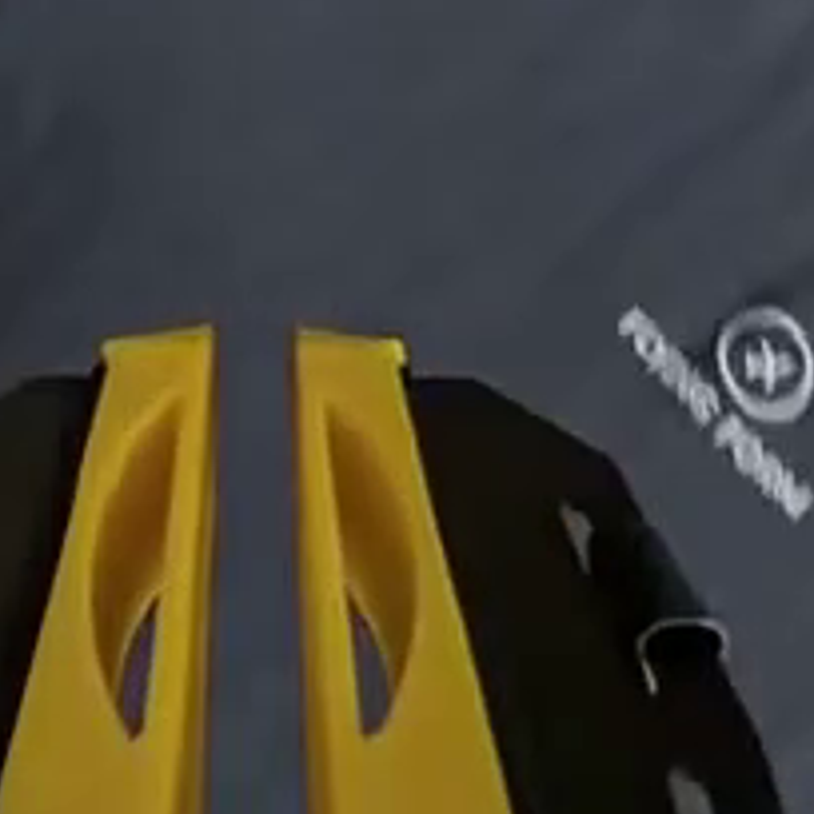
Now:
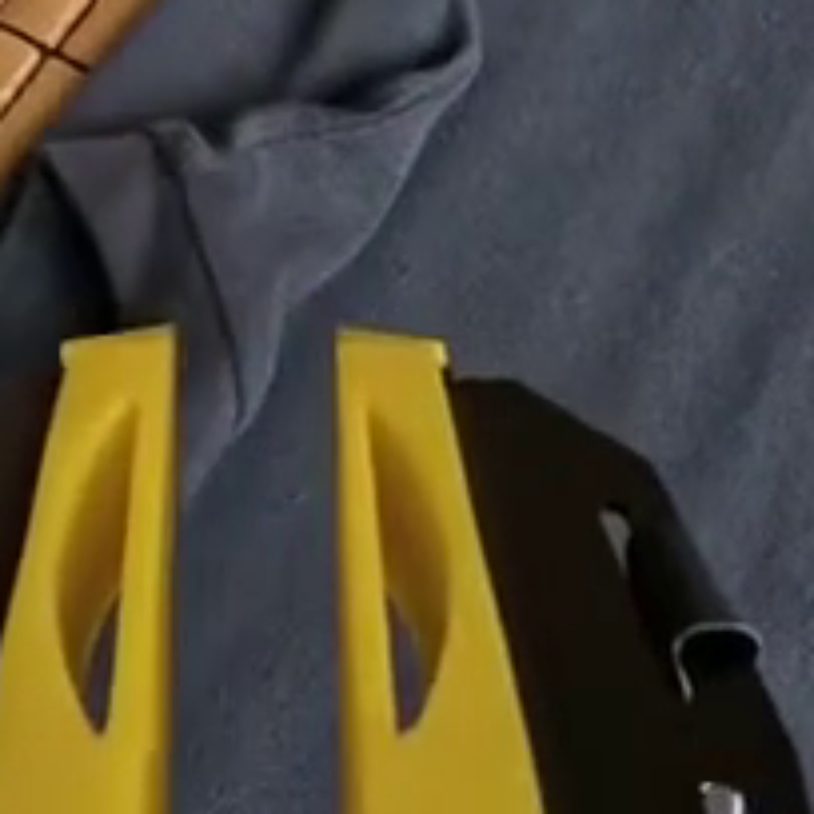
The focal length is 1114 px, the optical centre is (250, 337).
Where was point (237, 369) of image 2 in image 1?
[524, 21]
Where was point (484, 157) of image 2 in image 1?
out of view
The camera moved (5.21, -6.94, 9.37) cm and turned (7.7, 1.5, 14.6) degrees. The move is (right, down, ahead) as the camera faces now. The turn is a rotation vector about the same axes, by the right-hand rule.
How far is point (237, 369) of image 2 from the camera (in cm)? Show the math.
Same point in image 1: (524, 21)
Lens distortion: too large to triangulate
Depth by eye ≈ 22.0 cm
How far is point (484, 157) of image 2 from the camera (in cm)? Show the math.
Same point in image 1: out of view, so can't triangulate
Depth by eye ≈ 22.2 cm
